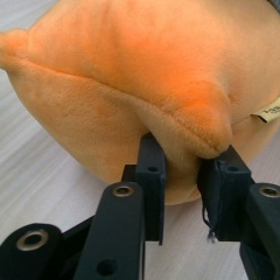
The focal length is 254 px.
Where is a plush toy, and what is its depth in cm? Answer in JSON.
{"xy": [146, 76], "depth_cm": 9.5}
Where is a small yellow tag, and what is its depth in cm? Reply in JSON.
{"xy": [277, 109], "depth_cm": 11.2}
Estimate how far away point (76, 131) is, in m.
0.098
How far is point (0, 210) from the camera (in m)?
0.152
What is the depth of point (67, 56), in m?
0.090
